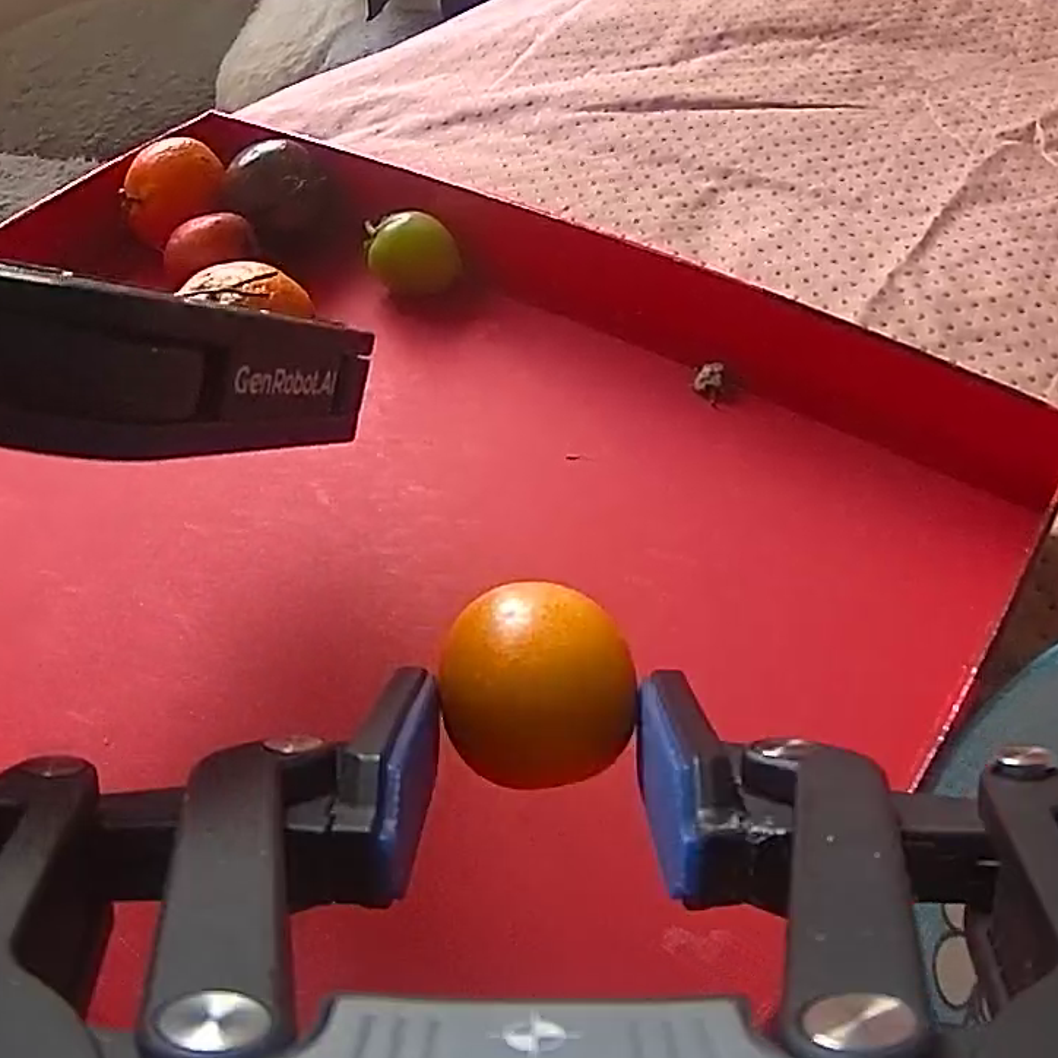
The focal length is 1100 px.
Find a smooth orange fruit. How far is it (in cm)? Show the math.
Location: (538, 703)
Endpoints: (527, 580), (548, 790)
Apparent size = sqrt((548 - 527)^2 + (790 - 580)^2) = 211 px
Actual size ≈ 2.7 cm
Depth = focal length * actual size / apparent size = 1100 * 2.7 / 211 = 14.1 cm
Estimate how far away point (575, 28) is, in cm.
47.5
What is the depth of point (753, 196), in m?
0.387
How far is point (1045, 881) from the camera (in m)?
0.070
